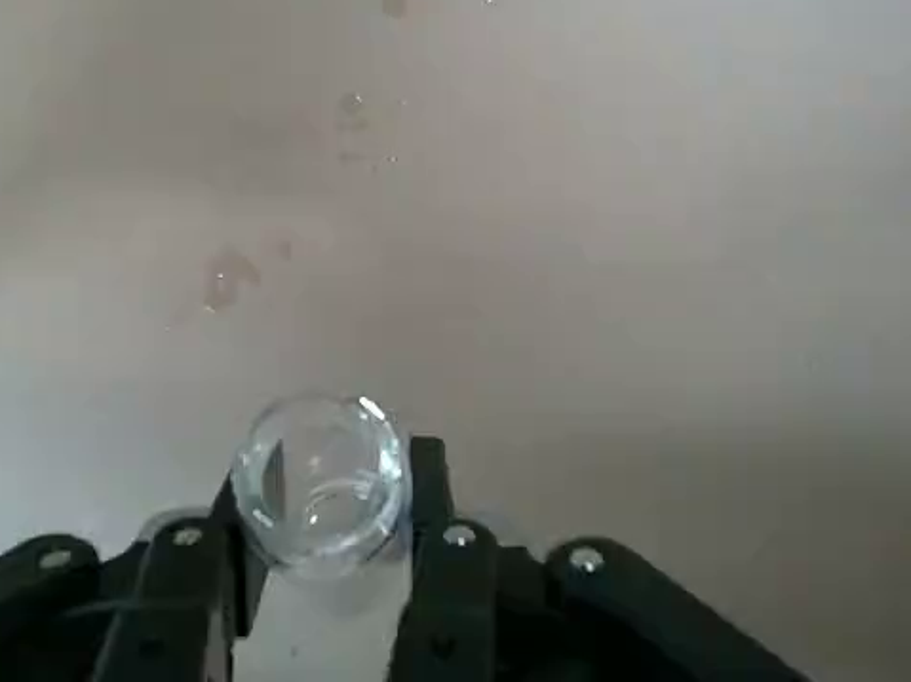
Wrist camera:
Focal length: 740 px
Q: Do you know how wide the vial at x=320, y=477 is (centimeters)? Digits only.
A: 3.0
